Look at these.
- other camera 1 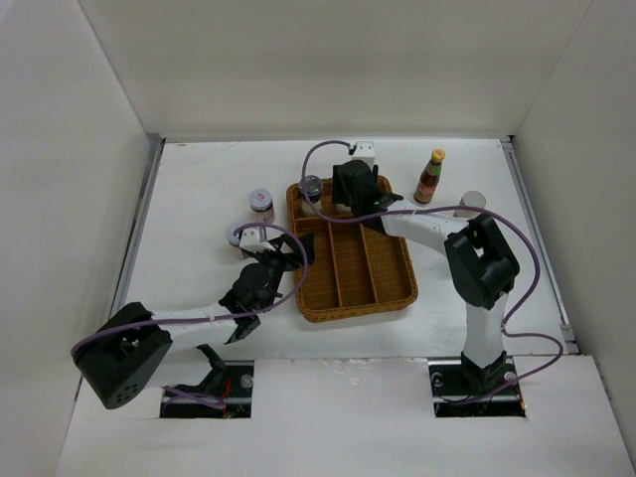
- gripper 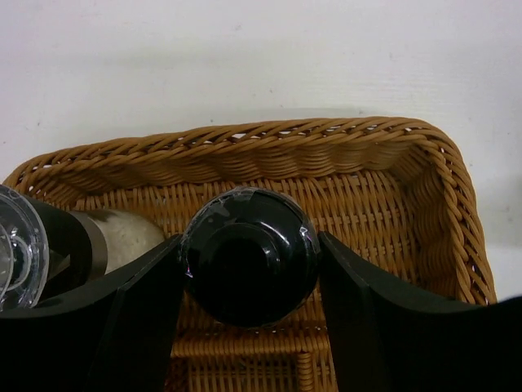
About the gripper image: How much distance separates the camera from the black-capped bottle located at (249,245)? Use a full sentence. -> The black-capped bottle located at (249,245) lies at roughly 11.2 cm from the camera.
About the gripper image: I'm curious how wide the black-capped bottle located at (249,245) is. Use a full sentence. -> The span of the black-capped bottle located at (249,245) from edge to edge is 5.6 cm.
